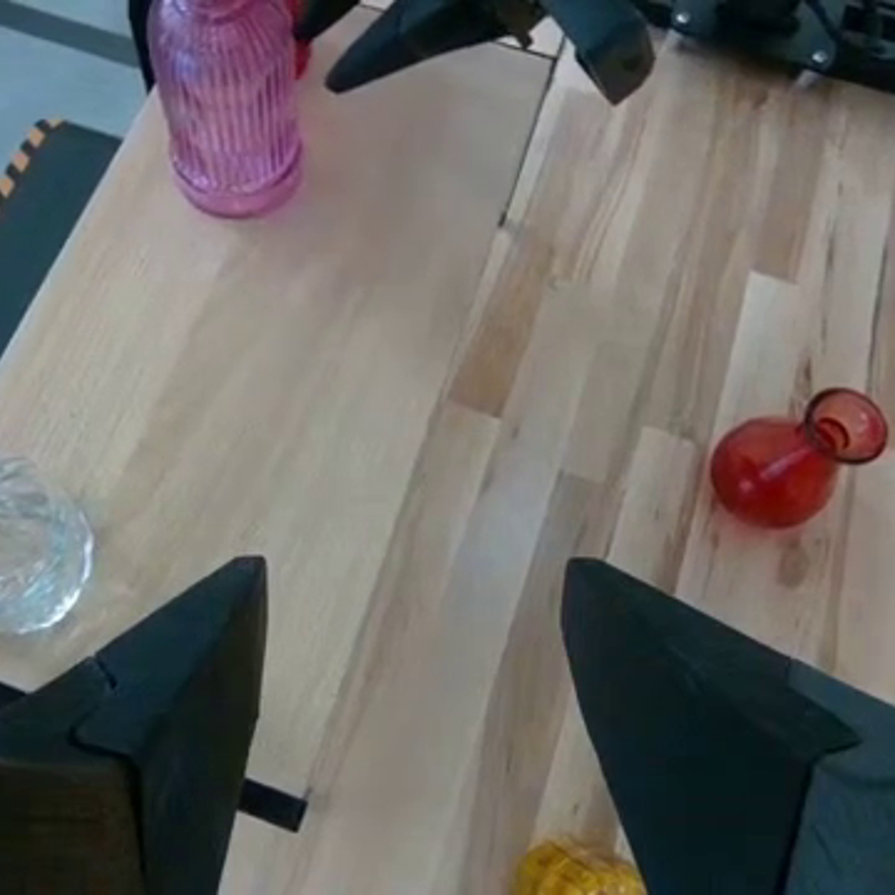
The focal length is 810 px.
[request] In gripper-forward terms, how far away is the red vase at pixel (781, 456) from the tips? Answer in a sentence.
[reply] Looking down the gripper's axis, the fingertips are behind the red vase at pixel (781, 456) by 32.7 centimetres.
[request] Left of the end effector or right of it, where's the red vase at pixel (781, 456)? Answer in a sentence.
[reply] With the gripper as reference, the red vase at pixel (781, 456) sits to the right.
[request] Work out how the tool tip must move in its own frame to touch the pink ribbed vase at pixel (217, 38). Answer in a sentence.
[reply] In gripper coordinates, the offset from the fingertips to the pink ribbed vase at pixel (217, 38) is 6.5 centimetres left, 10.2 centimetres up and 26.0 centimetres forward.
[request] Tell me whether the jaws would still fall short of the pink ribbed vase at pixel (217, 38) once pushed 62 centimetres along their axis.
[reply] no
